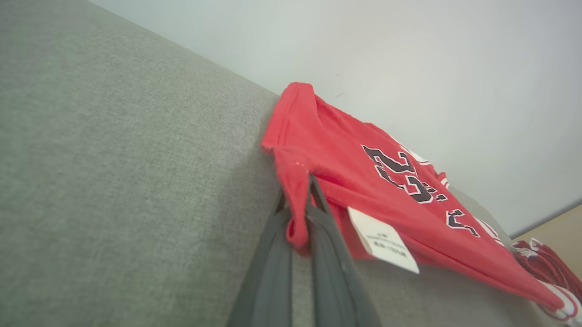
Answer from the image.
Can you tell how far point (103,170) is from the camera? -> The camera is 11.0 centimetres from point (103,170).
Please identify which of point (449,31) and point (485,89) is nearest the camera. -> It's point (449,31).
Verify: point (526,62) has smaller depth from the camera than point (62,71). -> no
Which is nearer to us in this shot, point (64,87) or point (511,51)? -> Point (64,87) is closer.
